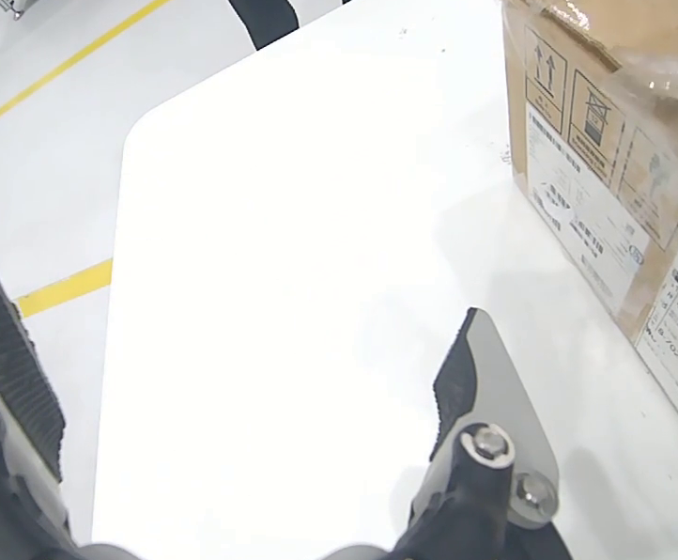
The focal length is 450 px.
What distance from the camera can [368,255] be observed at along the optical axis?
0.380 m

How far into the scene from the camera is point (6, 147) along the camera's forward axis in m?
1.877

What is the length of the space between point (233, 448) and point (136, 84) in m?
1.794

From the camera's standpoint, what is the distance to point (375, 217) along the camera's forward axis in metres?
0.393

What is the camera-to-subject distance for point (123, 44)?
186.1 centimetres

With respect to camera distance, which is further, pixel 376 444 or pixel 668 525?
pixel 376 444

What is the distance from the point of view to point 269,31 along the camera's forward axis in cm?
116.4

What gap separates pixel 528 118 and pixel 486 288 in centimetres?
11.5

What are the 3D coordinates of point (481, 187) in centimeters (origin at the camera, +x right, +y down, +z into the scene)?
(10.7, -7.1, 37.6)

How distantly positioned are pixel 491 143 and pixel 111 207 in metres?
1.384

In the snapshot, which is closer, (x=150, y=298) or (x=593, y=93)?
(x=593, y=93)

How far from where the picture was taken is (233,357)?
0.376 metres

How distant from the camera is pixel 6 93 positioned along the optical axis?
2.124 meters

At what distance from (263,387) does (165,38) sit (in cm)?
187.5

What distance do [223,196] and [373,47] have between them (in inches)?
8.44

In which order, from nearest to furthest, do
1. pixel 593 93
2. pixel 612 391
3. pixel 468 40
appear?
pixel 593 93 < pixel 612 391 < pixel 468 40

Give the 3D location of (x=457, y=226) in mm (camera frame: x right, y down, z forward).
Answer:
(88, -40, 368)

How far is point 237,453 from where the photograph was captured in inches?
13.38

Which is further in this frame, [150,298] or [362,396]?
[150,298]

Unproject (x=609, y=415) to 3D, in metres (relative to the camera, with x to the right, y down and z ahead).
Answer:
(0.154, 0.078, 0.289)

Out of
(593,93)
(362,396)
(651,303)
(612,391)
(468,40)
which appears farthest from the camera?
(468,40)

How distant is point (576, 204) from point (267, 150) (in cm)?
29.0

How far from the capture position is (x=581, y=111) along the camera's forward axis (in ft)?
0.722
